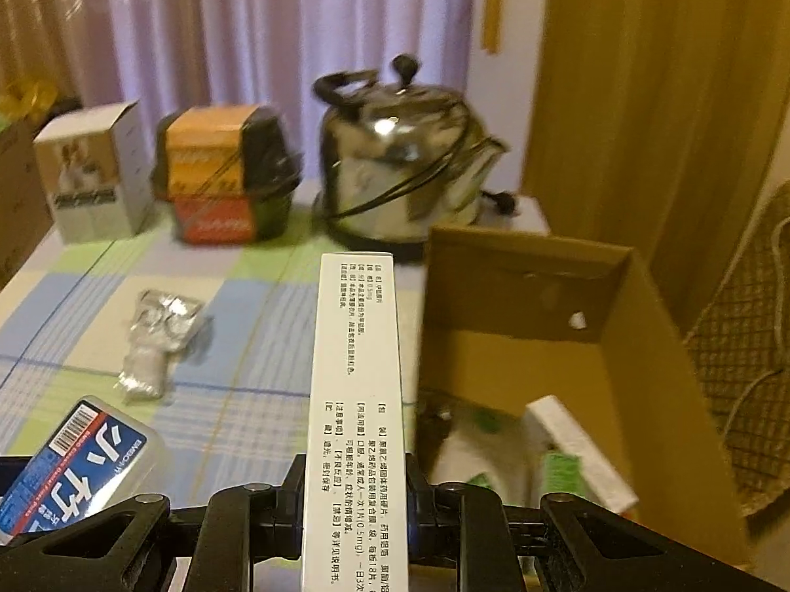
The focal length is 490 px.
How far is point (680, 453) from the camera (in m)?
0.302
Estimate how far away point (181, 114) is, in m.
0.564
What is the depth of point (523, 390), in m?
0.465
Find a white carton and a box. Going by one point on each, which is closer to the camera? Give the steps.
White carton: pixel (356, 546), depth ~ 9.4 cm
Box: pixel (94, 165), depth ~ 57.7 cm
Compare the depths: 9.4 < 57.7
Closer: white carton
